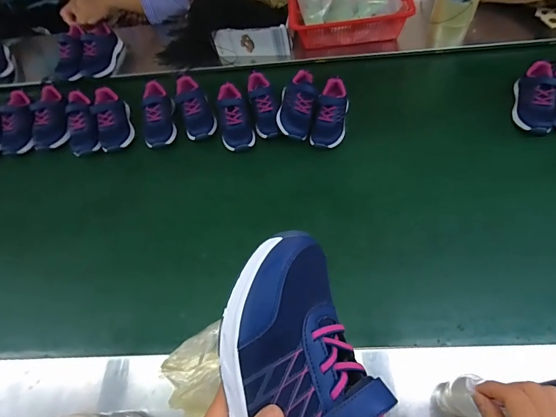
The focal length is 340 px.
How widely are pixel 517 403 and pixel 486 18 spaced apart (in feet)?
3.61

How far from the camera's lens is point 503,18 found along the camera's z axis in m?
0.96

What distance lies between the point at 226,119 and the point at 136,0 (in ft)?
1.75

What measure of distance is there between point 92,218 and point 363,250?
2.263 ft

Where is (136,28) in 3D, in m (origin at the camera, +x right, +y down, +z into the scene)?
(-0.492, -0.635, 1.250)

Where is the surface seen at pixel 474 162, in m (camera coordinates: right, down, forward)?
(0.476, -0.111, 0.778)

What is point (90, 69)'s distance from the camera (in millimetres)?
1033

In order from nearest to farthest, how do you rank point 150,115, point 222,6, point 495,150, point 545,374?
point 545,374
point 495,150
point 150,115
point 222,6

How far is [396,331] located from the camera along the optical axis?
0.61 metres

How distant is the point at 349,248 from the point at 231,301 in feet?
1.62

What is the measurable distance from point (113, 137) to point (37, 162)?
22.8 cm

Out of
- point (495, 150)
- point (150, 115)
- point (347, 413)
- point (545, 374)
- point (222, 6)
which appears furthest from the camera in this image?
point (222, 6)

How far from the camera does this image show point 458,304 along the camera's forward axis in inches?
24.01

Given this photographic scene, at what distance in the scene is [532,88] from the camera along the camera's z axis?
0.76 metres

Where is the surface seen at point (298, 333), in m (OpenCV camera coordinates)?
(0.014, 0.083, 0.225)

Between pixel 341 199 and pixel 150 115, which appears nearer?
pixel 341 199

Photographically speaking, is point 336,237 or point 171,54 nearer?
point 336,237

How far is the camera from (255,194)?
2.690 feet

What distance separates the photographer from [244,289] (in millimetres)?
238

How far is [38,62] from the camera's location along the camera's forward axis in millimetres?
1283

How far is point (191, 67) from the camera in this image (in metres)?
1.05

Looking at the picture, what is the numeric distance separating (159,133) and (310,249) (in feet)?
2.46

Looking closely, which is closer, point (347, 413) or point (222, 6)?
point (347, 413)
